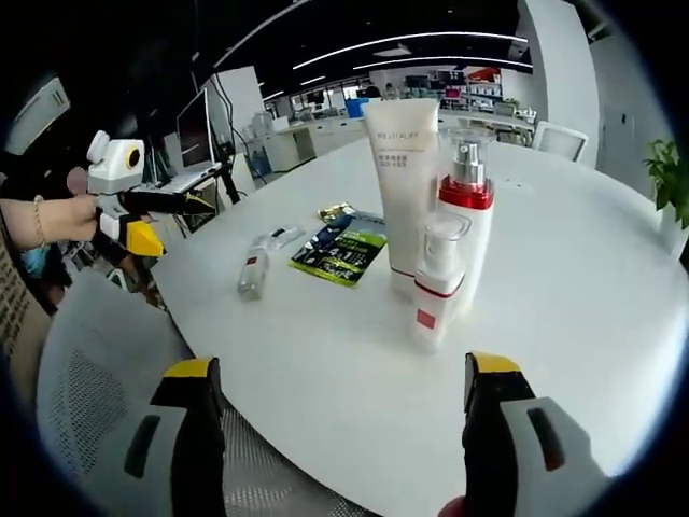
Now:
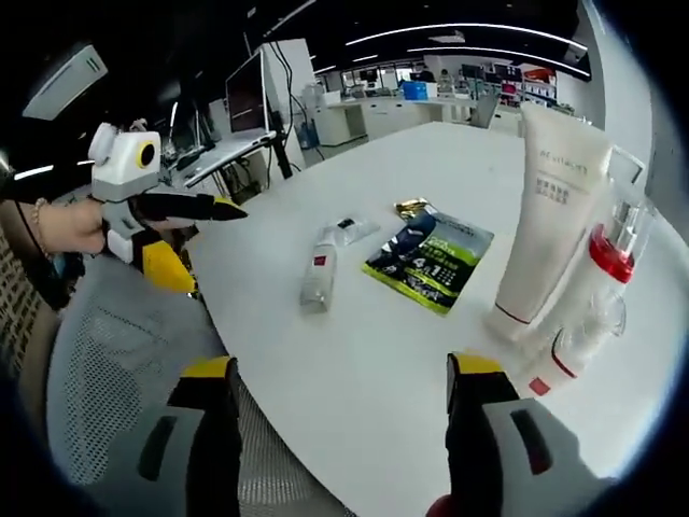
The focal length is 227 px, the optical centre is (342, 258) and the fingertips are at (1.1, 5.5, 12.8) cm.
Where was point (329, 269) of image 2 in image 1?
[260, 266]
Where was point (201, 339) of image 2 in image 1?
[169, 346]
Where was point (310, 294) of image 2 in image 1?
[241, 285]
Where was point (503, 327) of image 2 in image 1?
[406, 288]
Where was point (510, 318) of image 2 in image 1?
[405, 276]
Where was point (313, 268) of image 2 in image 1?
[246, 267]
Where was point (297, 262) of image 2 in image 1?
[238, 266]
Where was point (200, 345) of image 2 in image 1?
[169, 351]
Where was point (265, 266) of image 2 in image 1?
[214, 274]
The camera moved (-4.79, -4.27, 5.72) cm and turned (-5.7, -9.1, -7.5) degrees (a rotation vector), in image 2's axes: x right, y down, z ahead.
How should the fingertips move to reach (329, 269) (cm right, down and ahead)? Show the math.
Match in image 1: (260, 266)
Lens distortion: small
Without the rotation = (260, 266) rotated by (5.7, 9.1, 7.5) degrees = (300, 235)
Disparity in y = 235 - 269 = -34 px
Pixels from centre = 235 - 258 = -23 px
Depth = (focal length * move down - pixels from centre * move ahead) / disparity = (227 * (-4.27) - (-23) * 5.72) / (-34) = (-969.29 - (-131.56)) / (-34) = -837.73 / (-34) = 24.6 cm
Right of the camera = (x - centre x) * depth / focal length = (329 - 342) * 24.6 / 227 = -1.4 cm
Down from the camera = (y - centre y) * depth / focal length = (269 - 258) * 24.6 / 227 = 1.2 cm
Offset = (right, down, depth) - fingertips = (-1.4, 1.2, 24.6) - (1.1, 5.5, 12.8) = (-2.5, -4.3, 11.8) cm
Would the fingertips close on that exact spot? no
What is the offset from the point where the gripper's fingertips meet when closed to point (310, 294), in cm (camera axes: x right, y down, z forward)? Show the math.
Match in image 1: (241, 285)
Lens distortion: small
Without the rotation = (241, 285) rotated by (5.7, 9.1, 7.5) degrees = (281, 251)
Disparity in y = 251 - 294 = -43 px
Pixels from centre = 251 - 258 = -7 px
Depth = (focal length * move down - pixels from centre * move ahead) / disparity = (227 * (-4.27) - (-7) * 5.72) / (-43) = (-969.29 - (-40.04)) / (-43) = -929.25 / (-43) = 21.6 cm
Right of the camera = (x - centre x) * depth / focal length = (310 - 342) * 21.6 / 227 = -3.0 cm
Down from the camera = (y - centre y) * depth / focal length = (294 - 258) * 21.6 / 227 = 3.4 cm
Offset = (right, down, depth) - fingertips = (-3.0, 3.4, 21.6) - (1.1, 5.5, 12.8) = (-4.1, -2.1, 8.8) cm
Would the fingertips close on that exact spot? no
